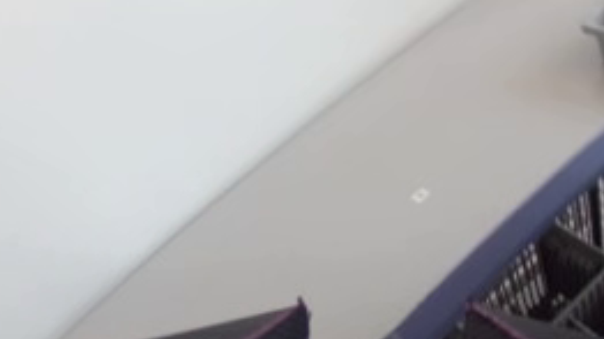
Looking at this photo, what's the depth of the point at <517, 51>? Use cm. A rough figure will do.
69 centimetres
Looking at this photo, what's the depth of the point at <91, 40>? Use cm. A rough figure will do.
61 centimetres
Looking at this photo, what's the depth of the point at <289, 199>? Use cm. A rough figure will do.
68 centimetres
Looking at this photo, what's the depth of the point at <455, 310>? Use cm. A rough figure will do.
21 centimetres
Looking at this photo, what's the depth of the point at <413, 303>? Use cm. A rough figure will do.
47 centimetres
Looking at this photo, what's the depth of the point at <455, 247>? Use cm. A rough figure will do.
50 centimetres
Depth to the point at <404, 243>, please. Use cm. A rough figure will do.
53 centimetres
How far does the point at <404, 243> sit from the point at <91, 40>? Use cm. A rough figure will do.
45 centimetres
